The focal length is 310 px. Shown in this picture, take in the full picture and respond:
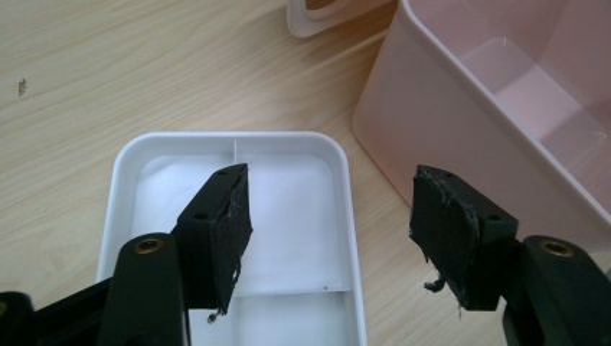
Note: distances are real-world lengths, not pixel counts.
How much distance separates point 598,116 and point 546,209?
23.3 cm

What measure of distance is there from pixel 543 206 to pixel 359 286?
0.350 ft

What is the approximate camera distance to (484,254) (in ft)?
0.237

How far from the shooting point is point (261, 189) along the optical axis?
23.7 centimetres

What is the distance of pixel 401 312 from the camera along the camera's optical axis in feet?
0.710

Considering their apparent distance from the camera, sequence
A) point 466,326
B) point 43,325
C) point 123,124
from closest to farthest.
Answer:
point 43,325 → point 466,326 → point 123,124

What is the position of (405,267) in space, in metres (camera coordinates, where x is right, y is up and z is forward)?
(0.073, -0.069, 0.227)

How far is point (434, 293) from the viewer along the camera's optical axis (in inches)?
8.75

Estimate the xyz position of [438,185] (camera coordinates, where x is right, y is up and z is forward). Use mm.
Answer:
(38, -3, 89)

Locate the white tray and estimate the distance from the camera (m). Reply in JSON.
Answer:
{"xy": [137, 166], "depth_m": 0.228}

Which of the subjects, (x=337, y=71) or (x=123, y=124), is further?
(x=337, y=71)

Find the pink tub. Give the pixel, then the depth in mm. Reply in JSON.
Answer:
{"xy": [433, 123], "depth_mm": 166}

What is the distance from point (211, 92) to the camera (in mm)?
262

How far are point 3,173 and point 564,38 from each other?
0.464 m

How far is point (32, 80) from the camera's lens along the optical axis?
25.0 cm

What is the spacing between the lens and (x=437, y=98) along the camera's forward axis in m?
0.153

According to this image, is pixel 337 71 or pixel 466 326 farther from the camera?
pixel 337 71

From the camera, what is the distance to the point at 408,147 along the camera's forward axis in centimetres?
19.8

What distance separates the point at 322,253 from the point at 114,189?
5.76 inches
